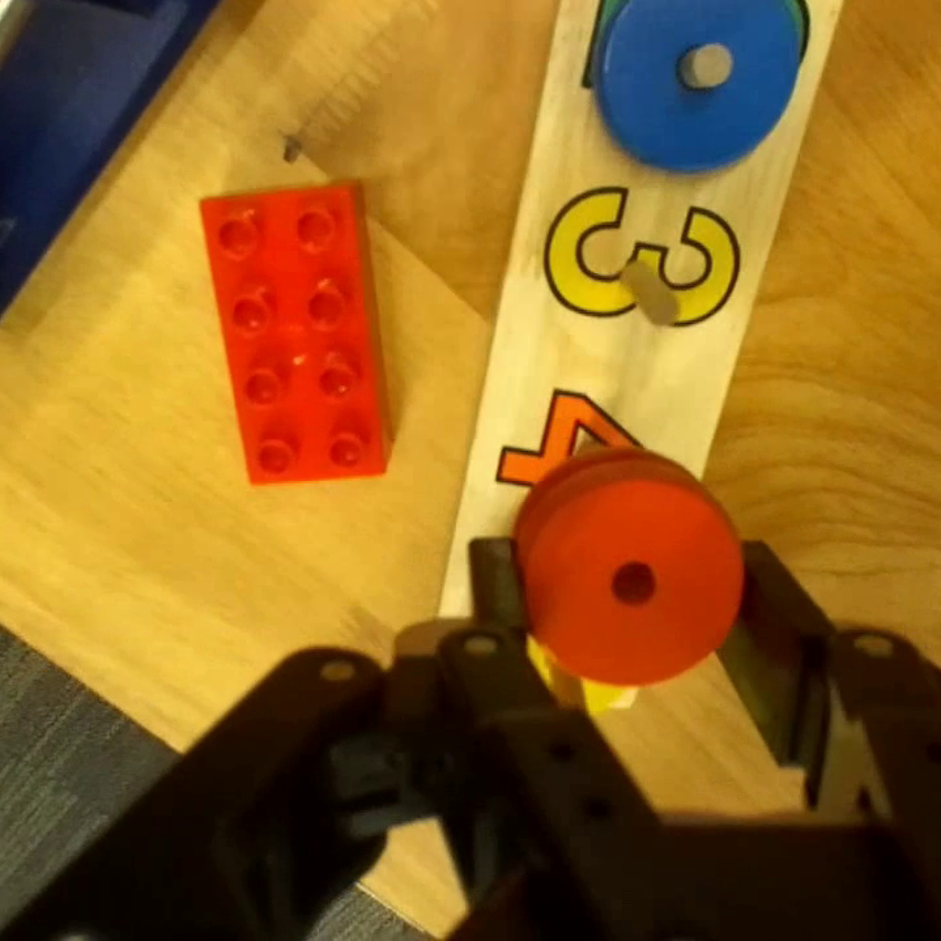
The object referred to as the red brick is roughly 6.3 cm long.
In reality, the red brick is 3.3 cm wide.
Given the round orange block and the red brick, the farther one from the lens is the red brick.
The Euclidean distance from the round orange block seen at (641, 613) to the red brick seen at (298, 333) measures 9.2 cm.
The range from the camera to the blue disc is 16.9 cm.
